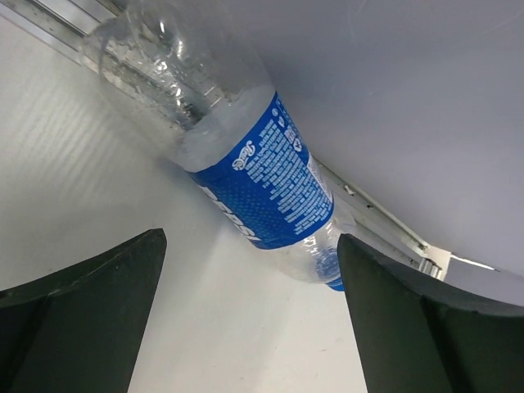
Which fits the blank to make this true, closer to or farther from: 'the blue Pepsi label at pixel [260, 184] is ___ the camera than the metal rail at pixel [385, 225]'? closer to
Which way in the image would the blue Pepsi label at pixel [260, 184] need to slide to cover the metal rail at pixel [385, 225], right or left? right
For someone looking through this camera's viewfinder, is the metal rail at pixel [385, 225] on their left or right? right
